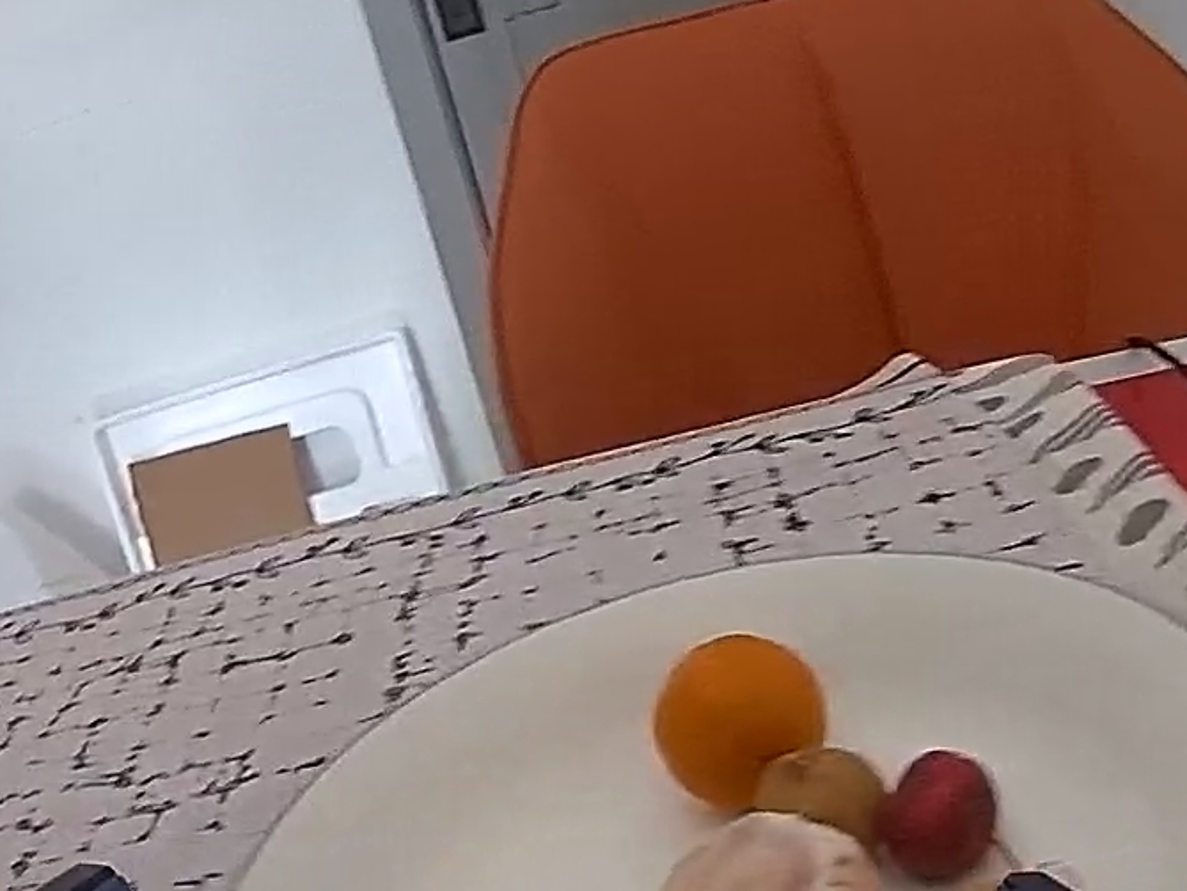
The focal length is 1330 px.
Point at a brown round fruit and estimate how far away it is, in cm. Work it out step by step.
Pixel: (834, 787)
Edge pixels: (765, 768), (878, 805)
Span in pixels = √((878 - 765)² + (805 - 768)²) = 119 px
Actual span ≈ 2.4 cm
Depth = focal length · actual span / span in pixels = 1330 · 2.4 / 119 = 26.8 cm
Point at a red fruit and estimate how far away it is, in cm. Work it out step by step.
Pixel: (943, 803)
Edge pixels: (904, 872), (978, 764)
Span in pixels = √((978 - 904)² + (872 - 764)²) = 131 px
Actual span ≈ 2.6 cm
Depth = focal length · actual span / span in pixels = 1330 · 2.6 / 131 = 26.4 cm
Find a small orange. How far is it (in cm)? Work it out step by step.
Pixel: (737, 700)
Edge pixels: (672, 773), (797, 657)
Span in pixels = √((797 - 672)² + (773 - 657)²) = 171 px
Actual span ≈ 3.7 cm
Depth = focal length · actual span / span in pixels = 1330 · 3.7 / 171 = 28.8 cm
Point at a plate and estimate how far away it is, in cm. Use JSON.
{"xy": [471, 875], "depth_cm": 28.7}
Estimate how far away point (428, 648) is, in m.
0.415
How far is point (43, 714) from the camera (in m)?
0.453
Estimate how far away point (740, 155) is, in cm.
75.2
